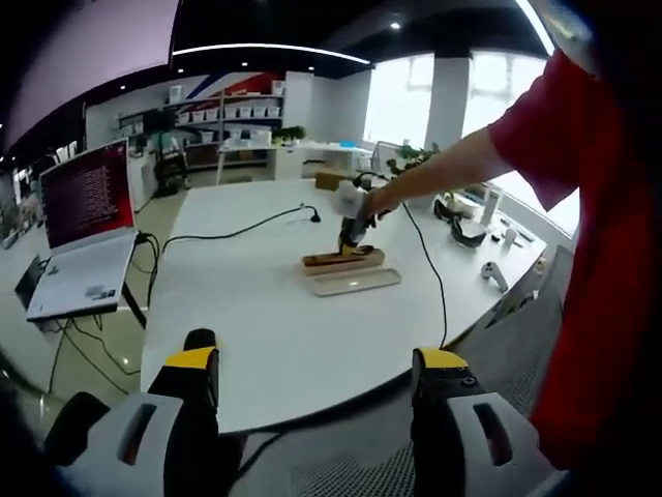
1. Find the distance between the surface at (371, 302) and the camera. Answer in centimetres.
47.9
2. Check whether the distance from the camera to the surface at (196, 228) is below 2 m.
Yes.
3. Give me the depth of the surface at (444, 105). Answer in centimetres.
222.3
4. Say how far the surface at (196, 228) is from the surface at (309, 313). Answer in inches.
21.1
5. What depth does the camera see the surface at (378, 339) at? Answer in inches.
15.5
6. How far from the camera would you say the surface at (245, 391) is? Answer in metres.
0.277
